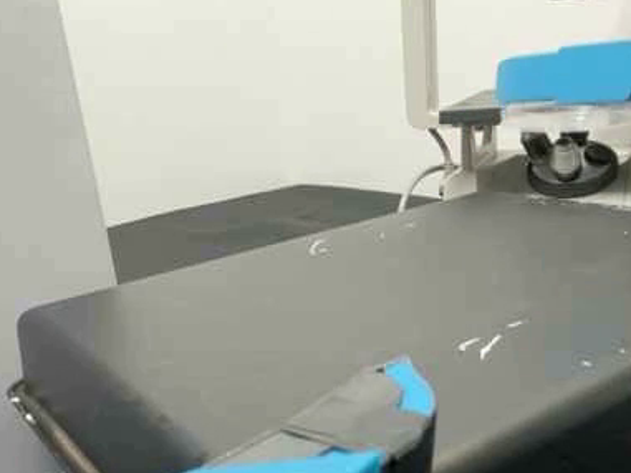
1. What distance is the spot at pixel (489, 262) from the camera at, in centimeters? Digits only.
39
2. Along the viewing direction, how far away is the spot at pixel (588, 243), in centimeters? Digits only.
41
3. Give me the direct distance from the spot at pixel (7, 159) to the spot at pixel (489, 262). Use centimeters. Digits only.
25
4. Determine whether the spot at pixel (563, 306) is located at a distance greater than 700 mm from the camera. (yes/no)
no
